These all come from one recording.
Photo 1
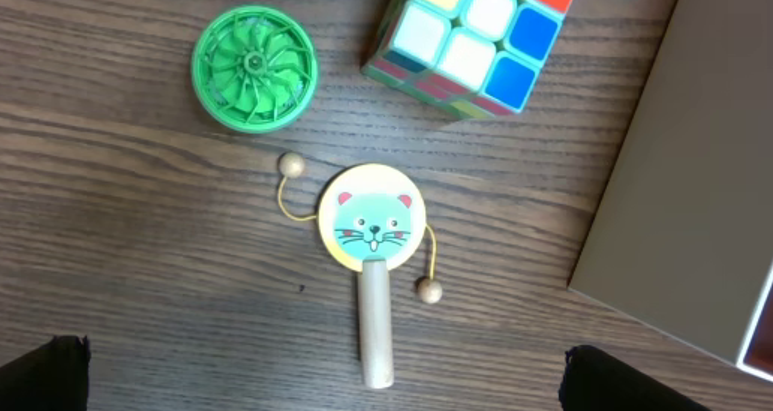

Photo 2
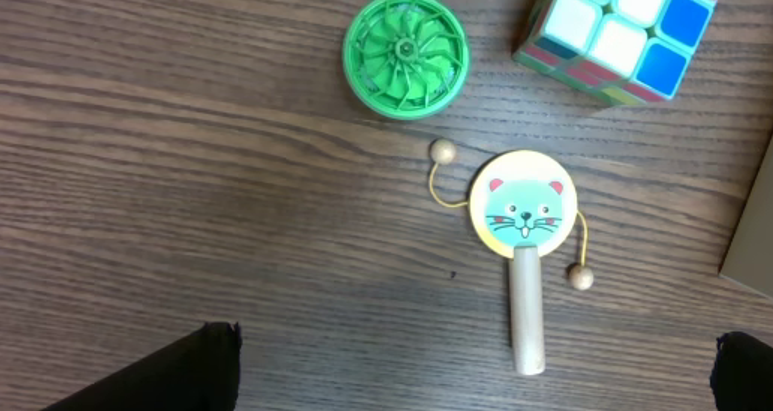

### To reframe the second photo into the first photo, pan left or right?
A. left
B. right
B

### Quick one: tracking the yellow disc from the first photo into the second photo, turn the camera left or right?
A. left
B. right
B

